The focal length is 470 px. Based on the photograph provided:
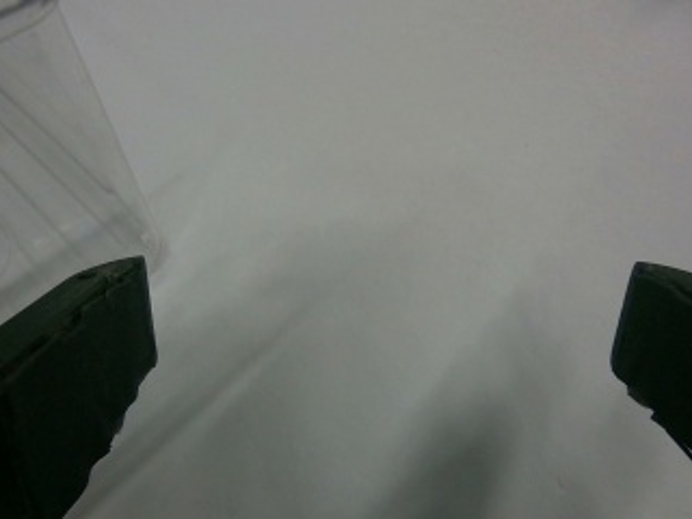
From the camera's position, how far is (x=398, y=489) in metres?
0.110

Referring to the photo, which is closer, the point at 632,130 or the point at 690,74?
the point at 632,130

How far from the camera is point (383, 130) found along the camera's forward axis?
0.171 meters

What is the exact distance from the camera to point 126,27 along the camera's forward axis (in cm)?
19.1

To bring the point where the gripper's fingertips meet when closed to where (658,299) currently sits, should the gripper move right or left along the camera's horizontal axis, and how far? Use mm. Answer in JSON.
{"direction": "right", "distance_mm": 44}

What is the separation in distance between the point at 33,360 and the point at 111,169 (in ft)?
0.355

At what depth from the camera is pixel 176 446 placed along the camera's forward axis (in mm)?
111

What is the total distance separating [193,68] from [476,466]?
0.169 metres

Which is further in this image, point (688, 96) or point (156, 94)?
point (688, 96)

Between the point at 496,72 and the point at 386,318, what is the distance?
123 millimetres

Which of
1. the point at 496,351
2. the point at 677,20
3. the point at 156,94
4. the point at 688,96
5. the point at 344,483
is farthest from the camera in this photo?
the point at 677,20

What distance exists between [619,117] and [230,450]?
185 mm

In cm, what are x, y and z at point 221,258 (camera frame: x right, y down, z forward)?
(-3.7, 0.0, 13.8)

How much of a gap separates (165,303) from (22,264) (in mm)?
43

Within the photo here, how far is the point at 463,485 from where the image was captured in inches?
4.41

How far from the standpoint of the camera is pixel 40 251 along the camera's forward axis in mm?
134

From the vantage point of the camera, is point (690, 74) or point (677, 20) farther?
point (677, 20)

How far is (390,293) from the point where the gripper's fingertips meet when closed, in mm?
24

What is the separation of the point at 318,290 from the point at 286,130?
65 mm

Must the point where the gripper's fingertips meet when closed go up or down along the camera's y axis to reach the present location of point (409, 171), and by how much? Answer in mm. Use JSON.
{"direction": "up", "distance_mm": 38}

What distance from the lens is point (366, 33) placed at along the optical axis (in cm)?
20.1

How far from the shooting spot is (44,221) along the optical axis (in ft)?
0.458

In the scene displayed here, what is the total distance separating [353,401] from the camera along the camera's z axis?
120mm

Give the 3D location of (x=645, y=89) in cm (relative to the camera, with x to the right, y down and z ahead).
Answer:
(12.5, -7.1, 19.6)

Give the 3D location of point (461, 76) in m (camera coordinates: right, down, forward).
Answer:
(0.047, -0.074, 0.190)

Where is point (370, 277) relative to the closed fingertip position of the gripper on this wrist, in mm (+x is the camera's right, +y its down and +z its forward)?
(-1, -2, 25)

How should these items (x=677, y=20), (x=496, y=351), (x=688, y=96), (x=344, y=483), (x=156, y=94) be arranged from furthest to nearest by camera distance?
(x=677, y=20) → (x=688, y=96) → (x=156, y=94) → (x=496, y=351) → (x=344, y=483)
